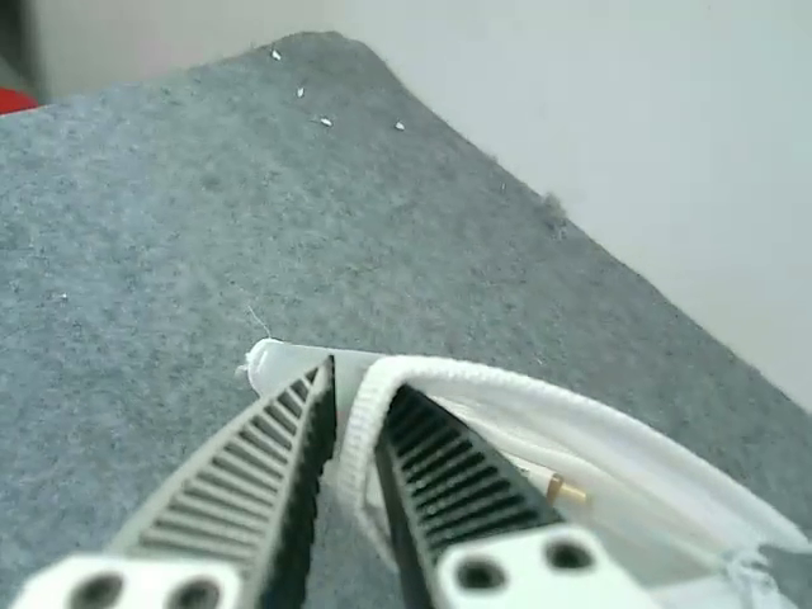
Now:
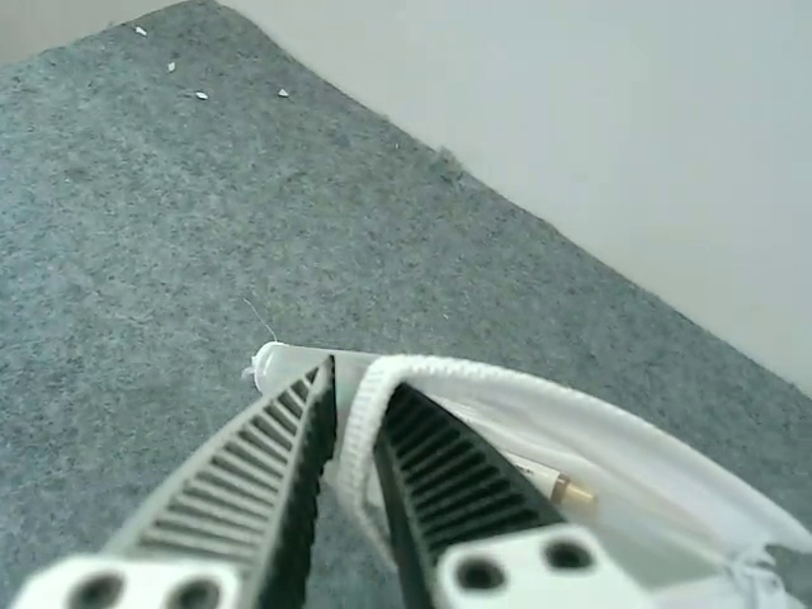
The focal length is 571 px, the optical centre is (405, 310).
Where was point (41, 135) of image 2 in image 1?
[183, 144]
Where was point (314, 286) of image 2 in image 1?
[415, 314]
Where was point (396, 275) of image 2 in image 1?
[494, 314]
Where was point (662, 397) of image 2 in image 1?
[756, 474]
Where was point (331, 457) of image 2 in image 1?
on the gripper
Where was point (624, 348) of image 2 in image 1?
[719, 418]
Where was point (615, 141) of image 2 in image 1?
[731, 207]
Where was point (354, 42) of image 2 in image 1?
[474, 84]
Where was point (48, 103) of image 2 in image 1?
[191, 116]
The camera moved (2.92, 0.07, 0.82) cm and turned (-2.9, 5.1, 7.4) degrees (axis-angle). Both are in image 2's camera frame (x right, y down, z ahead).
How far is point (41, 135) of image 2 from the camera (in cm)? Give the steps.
Match in image 1: (183, 144)
Lens distortion: small
With the camera's turn undone = (183, 144) rotated by (2.9, -5.1, -7.4) degrees = (95, 140)
Parallax in x = 95 - 41 = 54 px
Pixels from centre = 95 - 405 = -310 px
Depth = (focal length * move right - pixels from centre * move ahead) / parallax = (571 * 2.92 - (-310) * 0.82) / 54 = (1667.32 - (-254.2)) / 54 = 1921.52 / 54 = 35.6 cm
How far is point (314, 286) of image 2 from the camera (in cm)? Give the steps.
Match in image 1: (415, 314)
Lens distortion: small
With the camera's turn undone = (415, 314) rotated by (2.9, -5.1, -7.4) degrees = (363, 287)
Parallax in x = 363 - 314 = 49 px
Pixels from centre = 363 - 405 = -42 px
Depth = (focal length * move right - pixels from centre * move ahead) / parallax = (571 * 2.92 - (-42) * 0.82) / 49 = (1667.32 - (-34.44)) / 49 = 1701.76 / 49 = 34.7 cm
